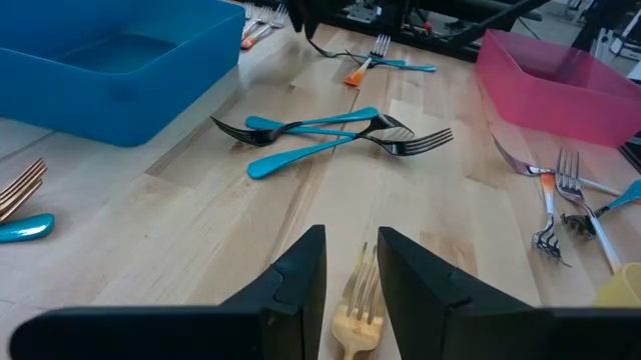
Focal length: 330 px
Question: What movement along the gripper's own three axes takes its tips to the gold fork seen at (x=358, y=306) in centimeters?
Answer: Should be 1.1 cm to the right, 8.2 cm down and 6.2 cm forward.

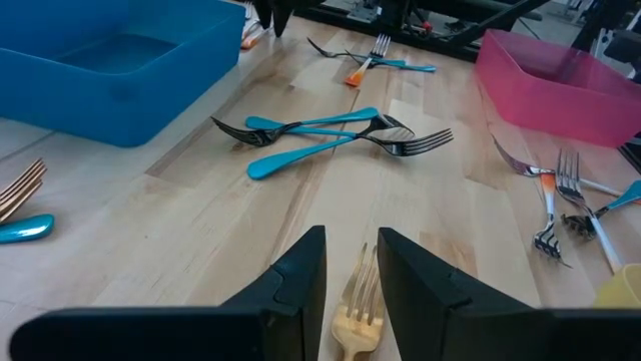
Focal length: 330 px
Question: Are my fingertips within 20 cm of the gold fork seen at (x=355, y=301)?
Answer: yes

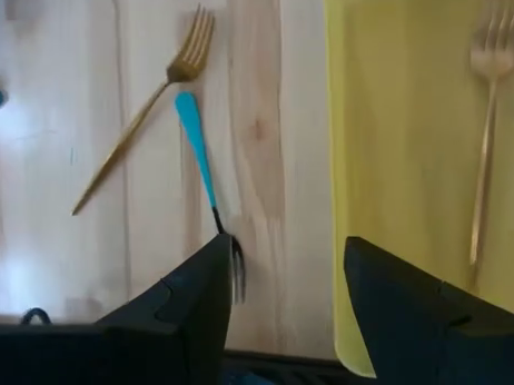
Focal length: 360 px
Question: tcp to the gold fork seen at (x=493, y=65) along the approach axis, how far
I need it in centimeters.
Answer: 15.9 cm along the approach axis.

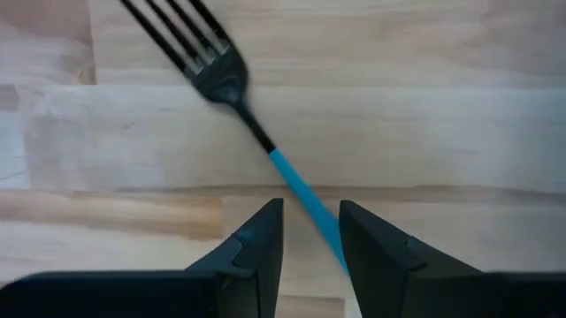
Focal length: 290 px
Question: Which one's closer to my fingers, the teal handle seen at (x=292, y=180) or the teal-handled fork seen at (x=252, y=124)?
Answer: Looks like the teal handle.

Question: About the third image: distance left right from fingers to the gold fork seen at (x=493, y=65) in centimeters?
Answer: Around 14.9 cm to the right.

